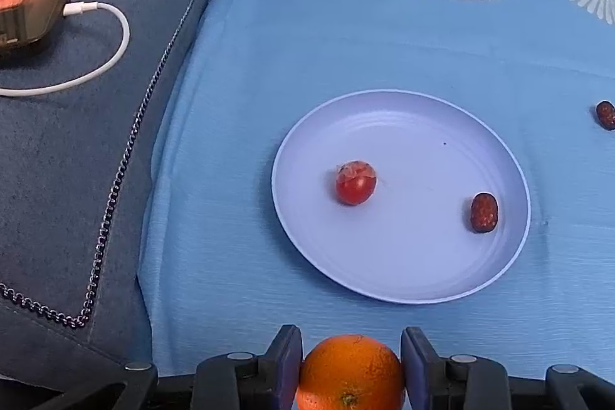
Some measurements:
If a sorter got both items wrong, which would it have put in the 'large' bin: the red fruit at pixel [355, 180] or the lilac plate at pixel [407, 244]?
the red fruit
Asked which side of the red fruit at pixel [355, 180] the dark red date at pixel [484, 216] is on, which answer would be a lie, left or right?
left
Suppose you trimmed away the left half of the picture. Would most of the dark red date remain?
yes
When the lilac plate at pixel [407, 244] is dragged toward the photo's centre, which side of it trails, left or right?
right
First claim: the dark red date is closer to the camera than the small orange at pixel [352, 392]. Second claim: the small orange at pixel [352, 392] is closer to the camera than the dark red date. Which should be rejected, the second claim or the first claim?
the first claim
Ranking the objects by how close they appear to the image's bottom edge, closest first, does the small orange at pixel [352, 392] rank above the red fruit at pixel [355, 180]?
yes
